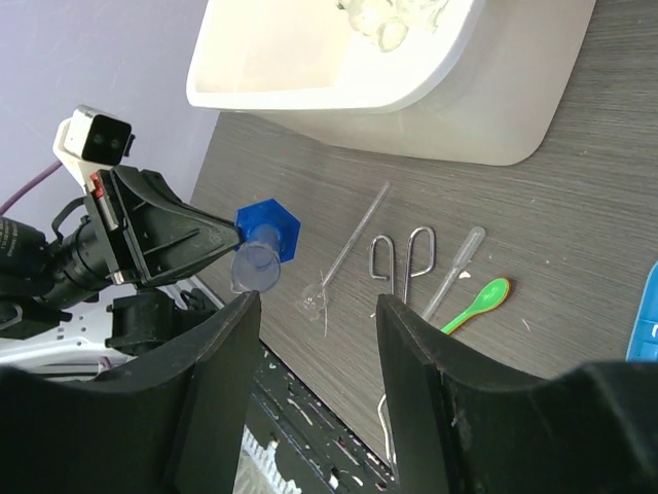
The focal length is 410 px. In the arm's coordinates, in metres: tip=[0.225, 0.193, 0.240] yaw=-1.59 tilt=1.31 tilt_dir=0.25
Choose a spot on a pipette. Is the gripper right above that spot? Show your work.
Pipette: pixel (476, 236)
Going straight down, the gripper lands at: (533, 343)
Offset right in the image ≈ -0.030 m
Offset up in the image ≈ 0.092 m
Image right, in the arm's axes = (cos(yaw), sin(yaw)) = (cos(-1.59), sin(-1.59)) = (-0.019, -1.000)
Image up, in the arm's axes = (-sin(yaw), cos(yaw)) = (1.000, -0.019)
Move = offset right × image right + offset up × image up = -0.030 × (-0.019, -1.000) + 0.092 × (1.000, -0.019) = (0.093, 0.028) m
Goal = tip + move = (0.225, 0.193) + (0.093, 0.028) = (0.318, 0.221) m
Length of the move = √(0.093² + 0.028²) = 0.097 m
Lined up (within 0.02 m)? 0.097 ≥ 0.02, so no
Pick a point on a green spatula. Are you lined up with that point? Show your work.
Green spatula: pixel (495, 293)
Going straight down, the gripper lands at: (533, 343)
Offset right in the image ≈ -0.020 m
Offset up in the image ≈ 0.040 m
Image right, in the arm's axes = (cos(yaw), sin(yaw)) = (cos(-1.59), sin(-1.59)) = (-0.019, -1.000)
Image up, in the arm's axes = (-sin(yaw), cos(yaw)) = (1.000, -0.019)
Move = offset right × image right + offset up × image up = -0.020 × (-0.019, -1.000) + 0.040 × (1.000, -0.019) = (0.040, 0.019) m
Goal = tip + move = (0.225, 0.193) + (0.040, 0.019) = (0.265, 0.212) m
Length of the move = √(0.040² + 0.019²) = 0.044 m
Lined up (within 0.02 m)? 0.044 ≥ 0.02, so no
